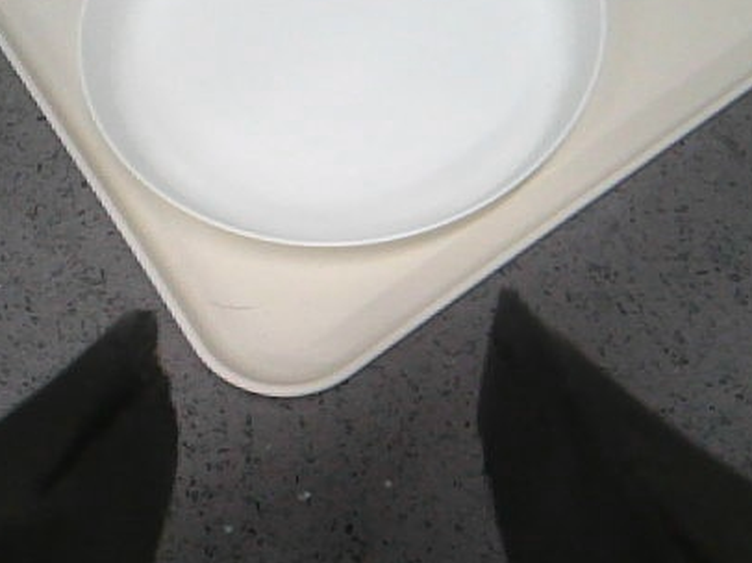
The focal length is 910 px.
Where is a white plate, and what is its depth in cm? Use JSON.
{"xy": [343, 25], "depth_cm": 33.9}
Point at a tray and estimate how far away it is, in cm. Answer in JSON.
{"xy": [282, 319], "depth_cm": 28.7}
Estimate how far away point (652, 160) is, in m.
0.304
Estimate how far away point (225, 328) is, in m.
0.287
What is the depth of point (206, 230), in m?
0.305
